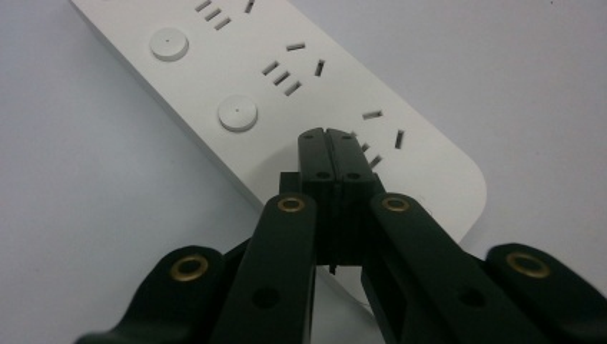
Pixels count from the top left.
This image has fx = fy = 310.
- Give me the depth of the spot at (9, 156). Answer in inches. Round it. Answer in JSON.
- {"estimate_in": 5}
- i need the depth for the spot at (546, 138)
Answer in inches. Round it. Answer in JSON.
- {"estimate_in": 6}
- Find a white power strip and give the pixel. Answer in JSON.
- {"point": [287, 108]}
